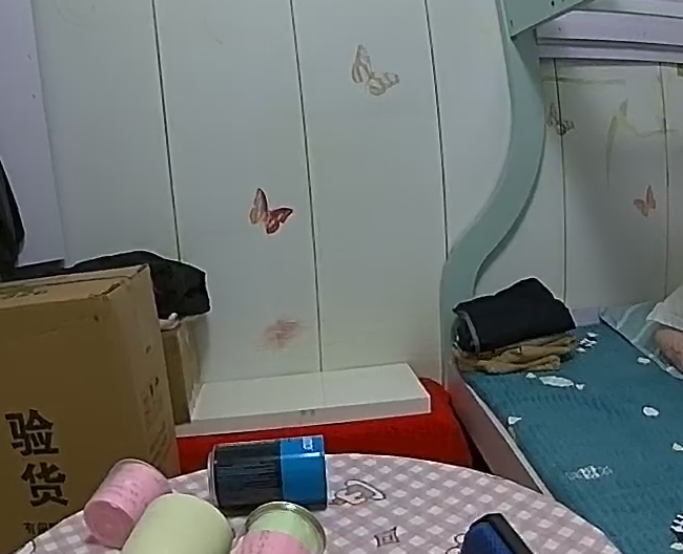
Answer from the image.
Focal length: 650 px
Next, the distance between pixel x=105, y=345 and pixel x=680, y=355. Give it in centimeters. Looks like 143 centimeters.
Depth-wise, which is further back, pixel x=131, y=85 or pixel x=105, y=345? Pixel x=131, y=85 is the more distant one.
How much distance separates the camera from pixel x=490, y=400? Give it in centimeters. Looks like 156 centimeters.
